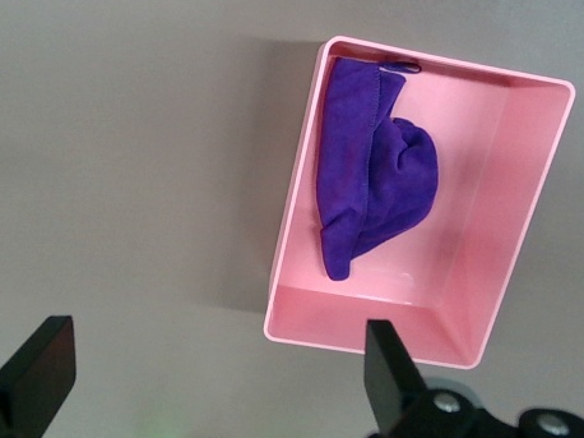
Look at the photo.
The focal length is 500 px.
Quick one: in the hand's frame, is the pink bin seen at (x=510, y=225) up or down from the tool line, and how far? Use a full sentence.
For the arm to point straight at the pink bin seen at (x=510, y=225), its up/down shift in the gripper's own frame is 5.9 cm down.
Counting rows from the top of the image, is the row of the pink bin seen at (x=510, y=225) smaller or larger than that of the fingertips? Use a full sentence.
The row number is smaller for the pink bin seen at (x=510, y=225).
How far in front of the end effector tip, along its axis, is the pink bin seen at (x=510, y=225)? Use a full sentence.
The fingertips would come level with the pink bin seen at (x=510, y=225) after a forward move of 34.0 cm.
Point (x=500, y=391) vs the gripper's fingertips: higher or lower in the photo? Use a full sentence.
Point (x=500, y=391) is lower in the photo.
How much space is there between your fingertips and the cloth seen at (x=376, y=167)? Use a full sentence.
The Euclidean distance from the gripper fingertips to the cloth seen at (x=376, y=167) is 40.0 cm.
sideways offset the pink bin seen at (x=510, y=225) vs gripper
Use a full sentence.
In the left-right direction, the pink bin seen at (x=510, y=225) is displaced from the claw by 27.7 cm to the right.
